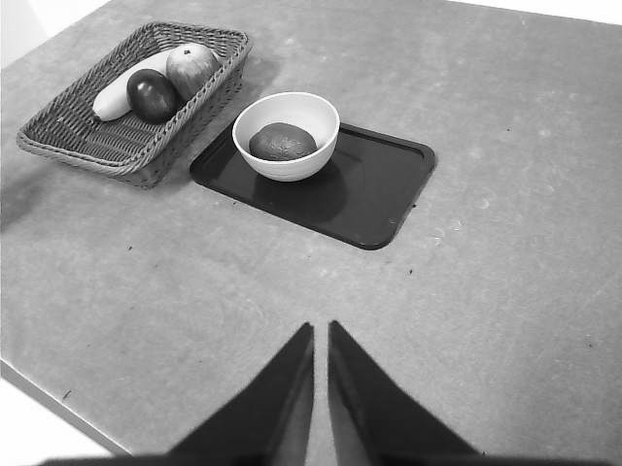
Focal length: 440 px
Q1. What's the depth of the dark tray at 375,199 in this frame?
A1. ~48.5 cm

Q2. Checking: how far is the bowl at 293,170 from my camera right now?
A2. ~46.6 cm

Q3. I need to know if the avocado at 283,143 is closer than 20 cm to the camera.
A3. no

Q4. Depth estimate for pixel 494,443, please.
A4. ~33.0 cm

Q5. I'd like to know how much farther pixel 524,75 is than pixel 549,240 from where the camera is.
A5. ~16.5 cm

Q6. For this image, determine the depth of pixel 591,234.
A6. ~43.4 cm

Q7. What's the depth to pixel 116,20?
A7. ~81.7 cm

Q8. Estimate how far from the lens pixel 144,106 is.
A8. ~56.3 cm

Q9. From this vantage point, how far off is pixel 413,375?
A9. ~36.6 cm

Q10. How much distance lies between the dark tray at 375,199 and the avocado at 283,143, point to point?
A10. ~11.8 cm

